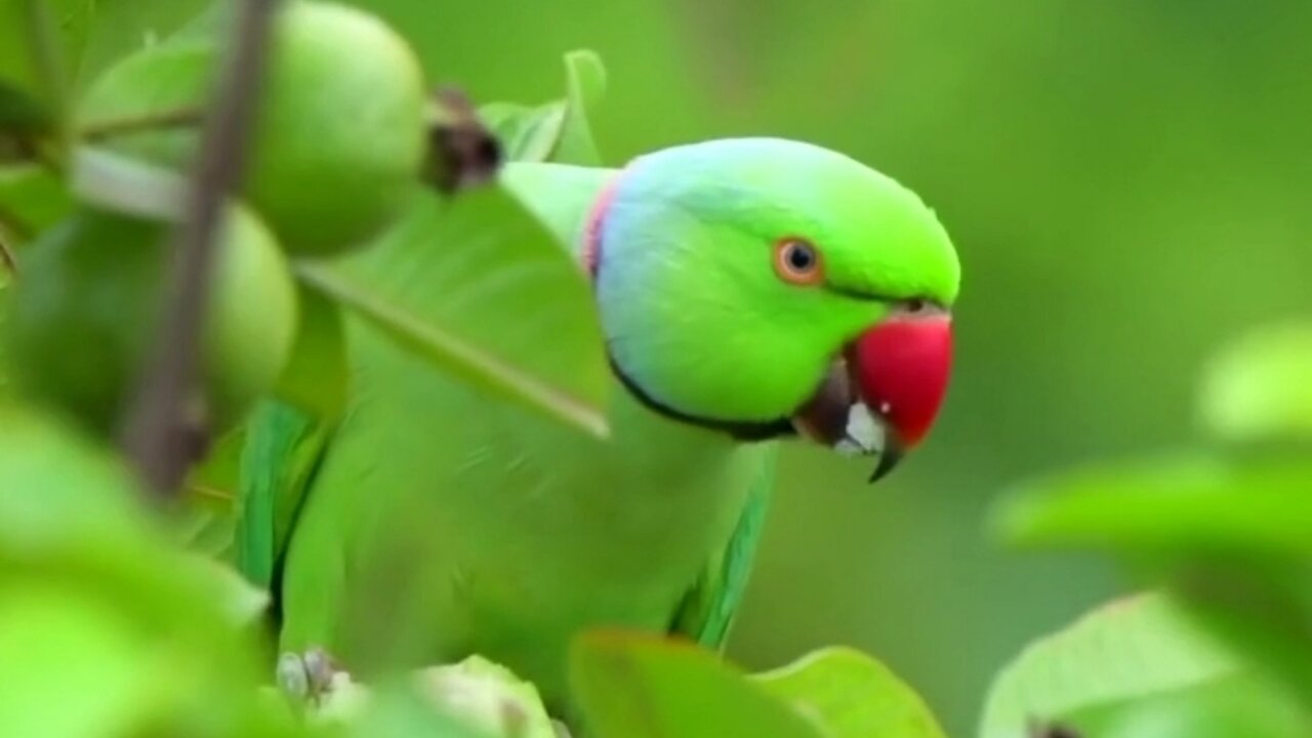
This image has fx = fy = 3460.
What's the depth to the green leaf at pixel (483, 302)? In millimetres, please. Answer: Roughly 463 mm
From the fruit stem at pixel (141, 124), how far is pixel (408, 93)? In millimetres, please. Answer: Roughly 33 mm
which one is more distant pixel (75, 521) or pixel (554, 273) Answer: Pixel (554, 273)
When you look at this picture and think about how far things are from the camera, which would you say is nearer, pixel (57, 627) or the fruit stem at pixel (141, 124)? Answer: Pixel (57, 627)
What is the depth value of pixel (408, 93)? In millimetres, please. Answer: Roughly 425 mm
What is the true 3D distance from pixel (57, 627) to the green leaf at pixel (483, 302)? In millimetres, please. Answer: Roughly 119 mm
